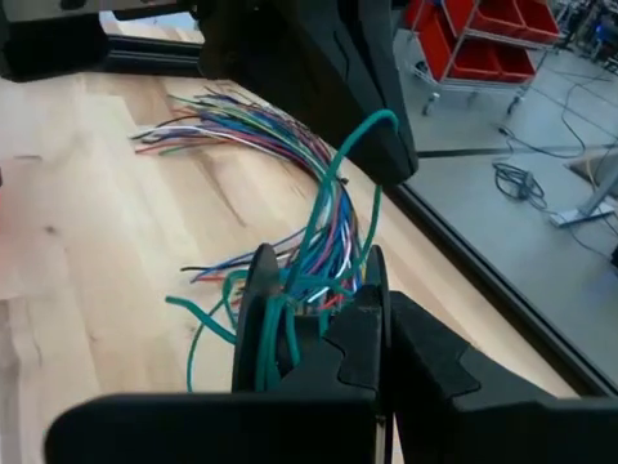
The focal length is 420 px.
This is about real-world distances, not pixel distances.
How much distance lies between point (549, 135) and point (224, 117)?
3.568 m

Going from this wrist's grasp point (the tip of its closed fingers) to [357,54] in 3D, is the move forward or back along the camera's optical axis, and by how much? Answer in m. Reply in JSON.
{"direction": "forward", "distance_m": 0.023}

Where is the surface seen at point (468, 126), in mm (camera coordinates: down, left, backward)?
(-770, -1168, -2970)

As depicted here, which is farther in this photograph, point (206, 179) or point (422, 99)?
point (422, 99)

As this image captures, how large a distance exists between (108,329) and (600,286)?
2163mm

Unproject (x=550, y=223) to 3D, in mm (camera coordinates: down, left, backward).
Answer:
(-46, -1322, -2173)

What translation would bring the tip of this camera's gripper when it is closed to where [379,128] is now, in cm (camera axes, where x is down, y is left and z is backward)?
(-5.3, -0.3, -2.6)

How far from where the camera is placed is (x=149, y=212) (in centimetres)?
35.6

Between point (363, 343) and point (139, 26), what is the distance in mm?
705

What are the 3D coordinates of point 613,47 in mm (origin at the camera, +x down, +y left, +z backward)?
(-2058, -3382, -4338)

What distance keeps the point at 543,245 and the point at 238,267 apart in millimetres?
2051

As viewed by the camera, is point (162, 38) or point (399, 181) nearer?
point (399, 181)

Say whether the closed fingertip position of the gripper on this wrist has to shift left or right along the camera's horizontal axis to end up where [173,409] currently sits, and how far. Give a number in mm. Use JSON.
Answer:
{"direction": "left", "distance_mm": 31}

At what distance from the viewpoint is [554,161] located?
9.566 feet

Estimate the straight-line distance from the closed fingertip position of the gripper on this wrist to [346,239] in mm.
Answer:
259

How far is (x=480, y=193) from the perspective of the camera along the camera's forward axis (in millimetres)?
2223

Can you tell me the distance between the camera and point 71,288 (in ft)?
0.933

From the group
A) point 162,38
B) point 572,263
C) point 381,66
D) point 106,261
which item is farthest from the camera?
point 572,263

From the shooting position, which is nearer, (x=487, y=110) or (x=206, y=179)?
(x=206, y=179)

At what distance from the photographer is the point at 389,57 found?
14.0 cm

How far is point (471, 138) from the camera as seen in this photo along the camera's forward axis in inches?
110.48

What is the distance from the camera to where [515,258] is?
1.829 metres

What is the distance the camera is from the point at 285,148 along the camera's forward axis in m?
0.476

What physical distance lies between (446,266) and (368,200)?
111 millimetres

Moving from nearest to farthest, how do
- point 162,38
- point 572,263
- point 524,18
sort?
point 162,38 → point 572,263 → point 524,18

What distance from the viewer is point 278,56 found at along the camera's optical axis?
0.144m

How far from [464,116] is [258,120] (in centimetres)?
300.3
